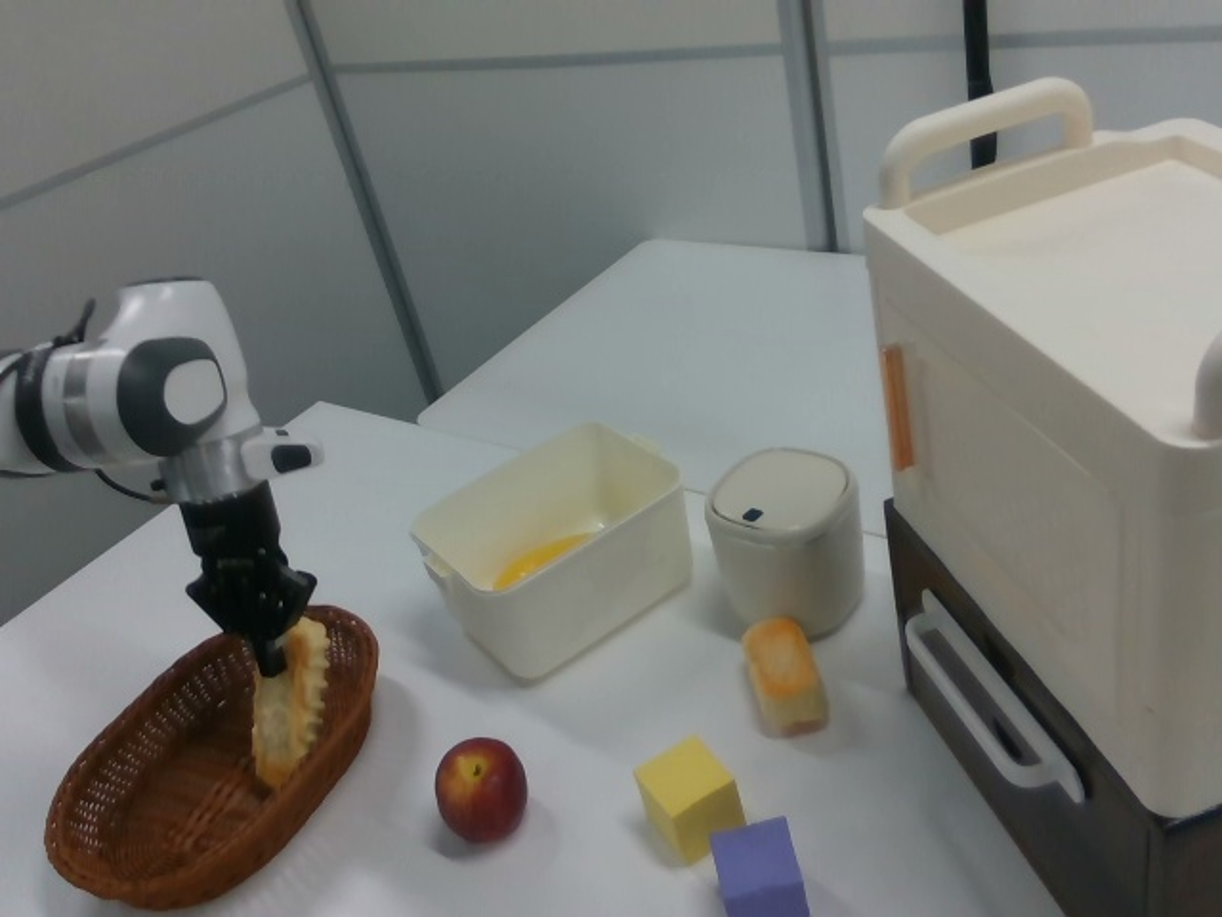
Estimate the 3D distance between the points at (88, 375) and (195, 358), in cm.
7.7
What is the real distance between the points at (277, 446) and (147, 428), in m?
0.14
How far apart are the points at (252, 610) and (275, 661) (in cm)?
5.8
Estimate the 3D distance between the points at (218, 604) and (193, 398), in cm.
24.2
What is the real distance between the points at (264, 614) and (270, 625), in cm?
1.3
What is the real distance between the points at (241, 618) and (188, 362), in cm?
26.0
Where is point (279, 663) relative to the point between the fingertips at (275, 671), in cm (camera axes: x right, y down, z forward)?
0.8, -0.9, -1.4
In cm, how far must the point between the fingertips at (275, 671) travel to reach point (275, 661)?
1.9
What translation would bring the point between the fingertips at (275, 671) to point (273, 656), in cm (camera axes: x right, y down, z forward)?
0.3, -1.7, -1.6
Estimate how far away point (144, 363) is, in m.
0.85
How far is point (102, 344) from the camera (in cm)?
87.2
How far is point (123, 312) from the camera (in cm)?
90.1
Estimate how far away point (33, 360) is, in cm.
87.4
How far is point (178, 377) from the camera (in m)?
0.86
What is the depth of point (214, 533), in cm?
97.3
